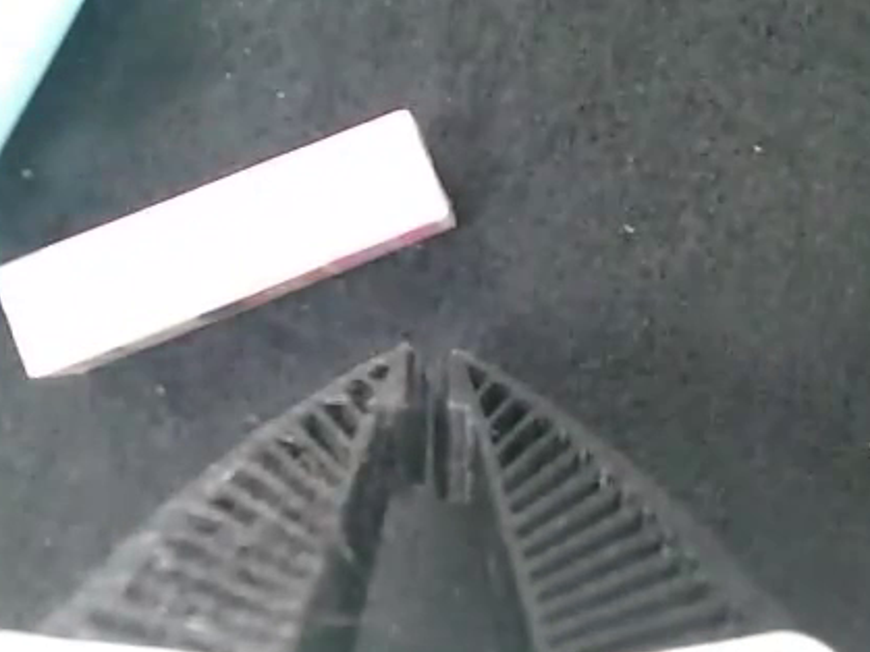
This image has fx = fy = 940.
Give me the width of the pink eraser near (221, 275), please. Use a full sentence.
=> In reality, the pink eraser near (221, 275) is 0.022 m wide.
